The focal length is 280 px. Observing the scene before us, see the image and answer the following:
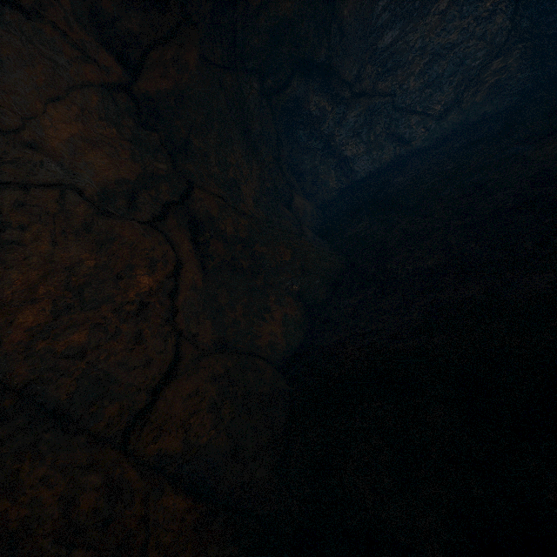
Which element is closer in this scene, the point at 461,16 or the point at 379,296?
the point at 379,296

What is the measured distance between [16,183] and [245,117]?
4914mm

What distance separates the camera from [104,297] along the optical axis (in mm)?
2422

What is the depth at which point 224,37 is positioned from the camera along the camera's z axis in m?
4.95

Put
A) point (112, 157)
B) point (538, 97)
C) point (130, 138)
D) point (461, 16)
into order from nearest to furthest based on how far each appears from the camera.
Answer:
point (112, 157), point (130, 138), point (538, 97), point (461, 16)

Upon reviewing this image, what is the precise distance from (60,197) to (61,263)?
2.10ft

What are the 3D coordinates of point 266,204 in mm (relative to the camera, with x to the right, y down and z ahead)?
(-264, -1673, 6262)

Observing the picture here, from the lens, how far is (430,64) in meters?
6.83

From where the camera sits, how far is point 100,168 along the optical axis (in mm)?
3107

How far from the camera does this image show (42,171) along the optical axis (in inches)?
96.0

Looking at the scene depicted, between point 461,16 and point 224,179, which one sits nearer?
point 224,179

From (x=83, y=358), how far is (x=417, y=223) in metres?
4.40

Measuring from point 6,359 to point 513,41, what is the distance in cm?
948

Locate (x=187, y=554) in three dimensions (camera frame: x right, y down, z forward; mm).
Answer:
(-575, 1746, 1760)

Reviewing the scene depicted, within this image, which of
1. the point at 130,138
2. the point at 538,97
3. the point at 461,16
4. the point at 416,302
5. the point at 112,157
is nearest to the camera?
the point at 416,302

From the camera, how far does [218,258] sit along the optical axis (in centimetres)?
396

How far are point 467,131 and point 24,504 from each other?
28.6ft

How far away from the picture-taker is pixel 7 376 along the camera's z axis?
77.4 inches

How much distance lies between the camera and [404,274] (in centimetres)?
356

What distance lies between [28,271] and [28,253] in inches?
5.8

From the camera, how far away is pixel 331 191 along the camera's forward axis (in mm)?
8922

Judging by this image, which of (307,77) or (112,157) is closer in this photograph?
(112,157)

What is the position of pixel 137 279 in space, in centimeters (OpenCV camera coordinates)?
(-134, 1, 265)
